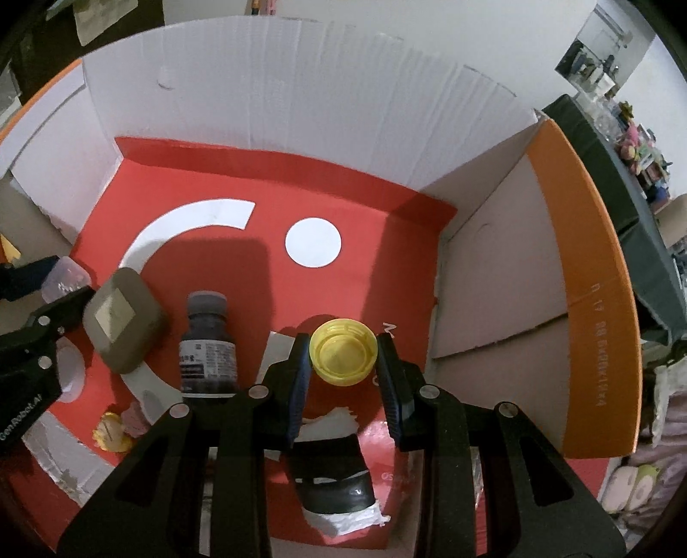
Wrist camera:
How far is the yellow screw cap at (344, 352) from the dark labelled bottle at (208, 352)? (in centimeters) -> 5.8 centimeters
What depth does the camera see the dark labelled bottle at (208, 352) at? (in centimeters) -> 9.7 centimeters
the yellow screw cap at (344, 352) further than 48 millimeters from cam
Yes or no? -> yes
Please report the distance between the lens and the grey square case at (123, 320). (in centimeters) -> 9.7 centimeters
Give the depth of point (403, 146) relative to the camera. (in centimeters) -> 12.1 centimeters
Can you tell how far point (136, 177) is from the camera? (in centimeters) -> 14.8 centimeters
